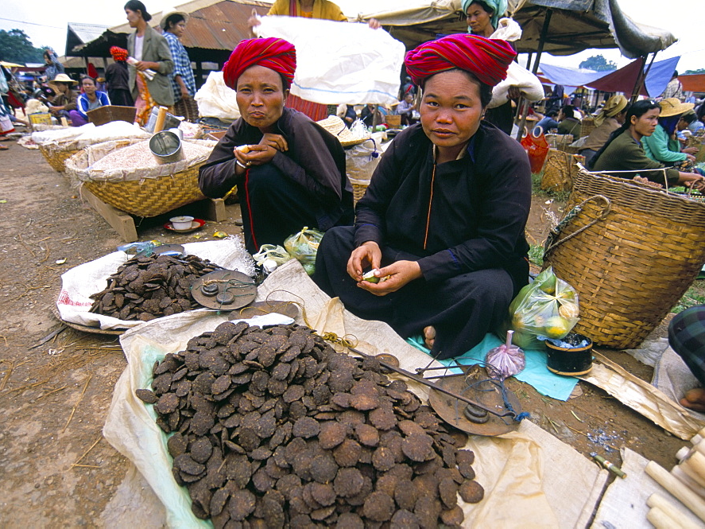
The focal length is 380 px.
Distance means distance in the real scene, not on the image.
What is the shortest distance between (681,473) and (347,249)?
2046 millimetres

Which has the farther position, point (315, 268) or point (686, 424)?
point (315, 268)

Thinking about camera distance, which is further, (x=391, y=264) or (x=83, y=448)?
(x=391, y=264)

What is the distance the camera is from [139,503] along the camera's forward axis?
1547 millimetres

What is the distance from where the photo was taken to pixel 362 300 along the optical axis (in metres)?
2.68

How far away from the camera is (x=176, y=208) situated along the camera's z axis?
4.42 metres

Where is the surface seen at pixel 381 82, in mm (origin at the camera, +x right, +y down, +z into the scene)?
(336, -2069, 4357)

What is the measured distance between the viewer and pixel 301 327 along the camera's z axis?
88.8 inches

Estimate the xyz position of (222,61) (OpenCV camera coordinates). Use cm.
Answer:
(-484, -758, 1439)

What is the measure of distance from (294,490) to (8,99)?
611 inches

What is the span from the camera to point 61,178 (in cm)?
640

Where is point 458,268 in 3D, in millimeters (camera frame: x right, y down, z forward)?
(619, 24, 2236)

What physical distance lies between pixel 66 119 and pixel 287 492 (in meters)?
13.1

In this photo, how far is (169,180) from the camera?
3.86 m

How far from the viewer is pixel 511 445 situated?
5.80ft

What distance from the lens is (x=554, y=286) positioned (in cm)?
246

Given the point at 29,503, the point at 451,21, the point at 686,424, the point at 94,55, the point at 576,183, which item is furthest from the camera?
the point at 94,55

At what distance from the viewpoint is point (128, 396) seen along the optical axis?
175cm

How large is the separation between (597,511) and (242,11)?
17789 mm

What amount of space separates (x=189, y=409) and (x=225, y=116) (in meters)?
4.53

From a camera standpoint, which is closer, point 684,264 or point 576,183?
point 684,264

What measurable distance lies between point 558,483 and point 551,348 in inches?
33.2

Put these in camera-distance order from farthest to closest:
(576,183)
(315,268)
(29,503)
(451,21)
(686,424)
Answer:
(451,21) → (315,268) → (576,183) → (686,424) → (29,503)
